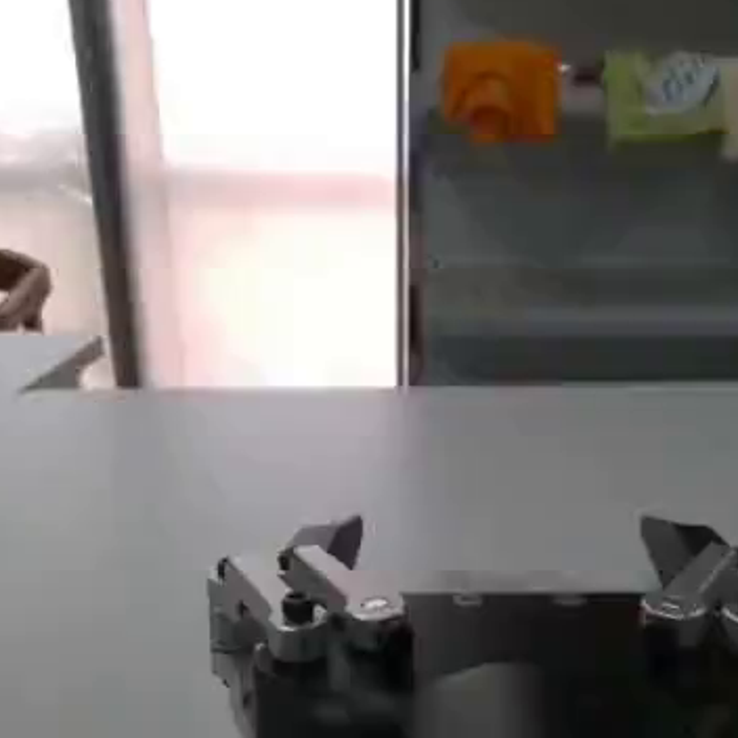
Prompt: i wonder if the cloth seen at 500,74 is wider than 40 centimeters
(yes/no)
Response: No

Prompt: Say the depth of the cloth seen at 500,74. [cm] Reply in plain English.
Response: The camera is 105.2 centimeters from the cloth seen at 500,74.

